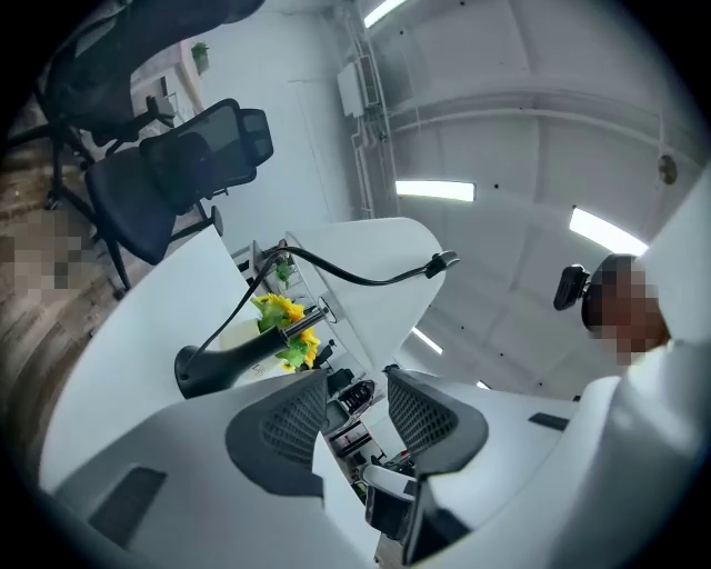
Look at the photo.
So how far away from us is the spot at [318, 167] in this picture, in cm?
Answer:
271.5 centimetres
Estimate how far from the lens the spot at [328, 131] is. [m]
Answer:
2.471 metres
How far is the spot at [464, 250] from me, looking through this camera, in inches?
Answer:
109.1 inches
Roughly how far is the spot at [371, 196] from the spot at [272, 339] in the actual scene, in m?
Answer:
3.250 metres
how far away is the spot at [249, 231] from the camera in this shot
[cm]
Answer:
260.9 centimetres
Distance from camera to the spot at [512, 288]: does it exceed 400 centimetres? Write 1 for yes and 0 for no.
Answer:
0
